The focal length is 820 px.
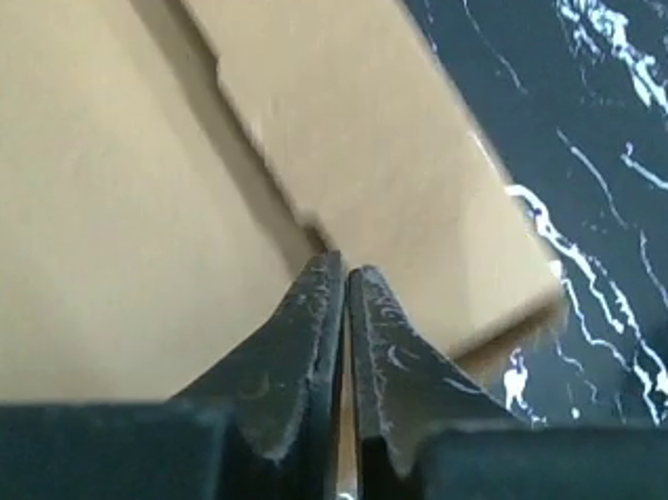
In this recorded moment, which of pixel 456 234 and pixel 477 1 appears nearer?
pixel 456 234

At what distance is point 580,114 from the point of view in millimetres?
380

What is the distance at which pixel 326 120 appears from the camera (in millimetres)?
263

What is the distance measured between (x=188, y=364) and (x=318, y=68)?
10.2 centimetres

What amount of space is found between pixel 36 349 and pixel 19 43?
10.0cm

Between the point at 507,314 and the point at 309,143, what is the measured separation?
83 mm

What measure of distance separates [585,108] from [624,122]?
2.5cm

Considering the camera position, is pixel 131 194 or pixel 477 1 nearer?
pixel 131 194

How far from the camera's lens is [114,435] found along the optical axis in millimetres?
39

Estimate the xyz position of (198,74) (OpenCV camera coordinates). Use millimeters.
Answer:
(-48, -63, 290)

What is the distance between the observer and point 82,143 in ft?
0.86

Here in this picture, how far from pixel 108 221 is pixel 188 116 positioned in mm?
48

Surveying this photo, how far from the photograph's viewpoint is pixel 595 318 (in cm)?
34.4

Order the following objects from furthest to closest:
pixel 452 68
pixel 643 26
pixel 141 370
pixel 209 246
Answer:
pixel 643 26
pixel 452 68
pixel 209 246
pixel 141 370

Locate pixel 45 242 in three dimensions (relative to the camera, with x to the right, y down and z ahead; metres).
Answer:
(-0.087, -0.003, 0.250)

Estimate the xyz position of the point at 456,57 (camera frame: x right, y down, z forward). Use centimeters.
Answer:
(5.4, -8.5, 35.6)

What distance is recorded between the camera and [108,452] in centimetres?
3.8

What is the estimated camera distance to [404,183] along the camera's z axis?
0.26 m

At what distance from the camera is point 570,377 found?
328mm

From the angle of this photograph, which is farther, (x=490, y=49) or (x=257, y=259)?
(x=490, y=49)

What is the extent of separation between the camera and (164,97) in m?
0.28

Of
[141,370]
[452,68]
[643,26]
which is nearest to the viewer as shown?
[141,370]
